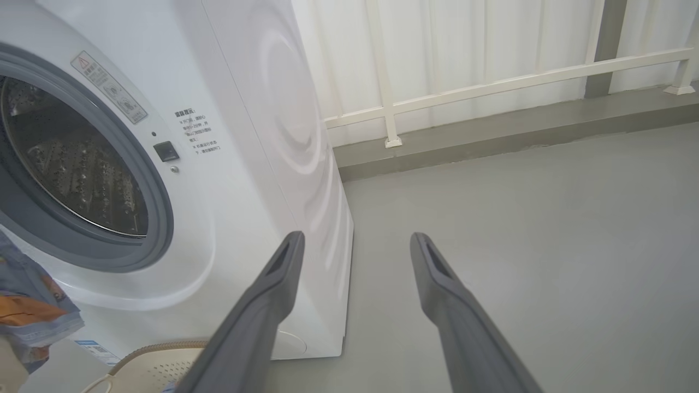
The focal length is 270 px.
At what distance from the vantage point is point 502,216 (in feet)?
2.534

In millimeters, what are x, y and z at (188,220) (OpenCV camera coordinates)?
(-223, 3, 371)

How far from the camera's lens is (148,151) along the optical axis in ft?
1.036

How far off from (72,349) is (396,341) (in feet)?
3.047

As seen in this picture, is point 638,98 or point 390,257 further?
point 638,98

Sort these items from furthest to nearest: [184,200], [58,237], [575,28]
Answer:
[575,28], [58,237], [184,200]

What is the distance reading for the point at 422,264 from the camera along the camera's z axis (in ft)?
0.312

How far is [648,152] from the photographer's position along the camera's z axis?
2.715 ft

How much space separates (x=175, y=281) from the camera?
1.474 feet

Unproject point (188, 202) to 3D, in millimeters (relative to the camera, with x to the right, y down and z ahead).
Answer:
(-212, -21, 354)

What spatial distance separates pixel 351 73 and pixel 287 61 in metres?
0.728

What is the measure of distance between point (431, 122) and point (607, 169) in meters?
0.695

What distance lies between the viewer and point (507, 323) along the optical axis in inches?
20.55

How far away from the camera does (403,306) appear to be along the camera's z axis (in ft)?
2.013

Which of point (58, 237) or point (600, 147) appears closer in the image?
point (58, 237)

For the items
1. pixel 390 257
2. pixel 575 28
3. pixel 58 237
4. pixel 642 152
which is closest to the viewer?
pixel 58 237

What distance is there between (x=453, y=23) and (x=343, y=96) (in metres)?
0.494

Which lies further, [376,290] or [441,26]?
[441,26]

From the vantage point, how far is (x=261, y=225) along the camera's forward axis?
34.2 centimetres

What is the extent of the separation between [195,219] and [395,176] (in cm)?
89.1

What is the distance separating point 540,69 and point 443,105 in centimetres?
38.1

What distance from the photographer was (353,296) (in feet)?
2.200

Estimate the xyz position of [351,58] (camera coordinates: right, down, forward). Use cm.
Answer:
(1.5, -64.9, 108.1)
